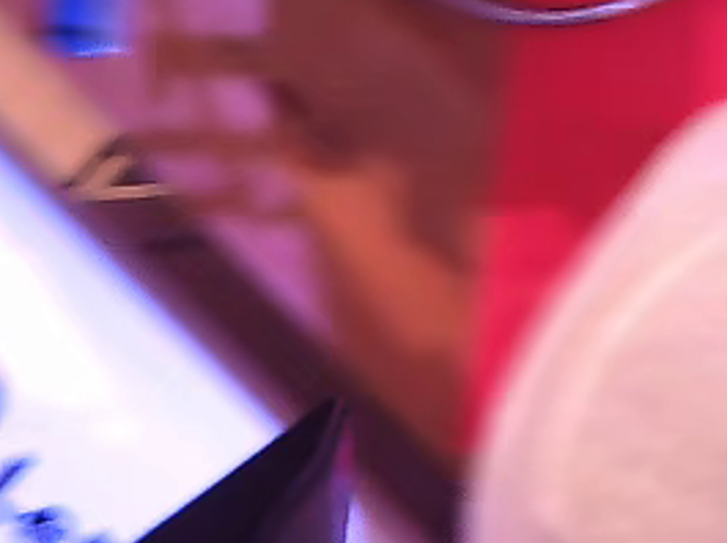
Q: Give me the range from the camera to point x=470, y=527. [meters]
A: 0.365 meters
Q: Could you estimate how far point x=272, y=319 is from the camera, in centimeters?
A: 37.3 centimeters
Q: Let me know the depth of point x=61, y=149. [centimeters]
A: 38.4 centimeters
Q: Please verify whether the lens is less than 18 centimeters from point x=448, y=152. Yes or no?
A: No
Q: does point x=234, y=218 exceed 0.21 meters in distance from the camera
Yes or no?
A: Yes
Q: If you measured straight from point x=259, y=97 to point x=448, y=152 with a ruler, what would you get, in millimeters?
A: 58 millimeters
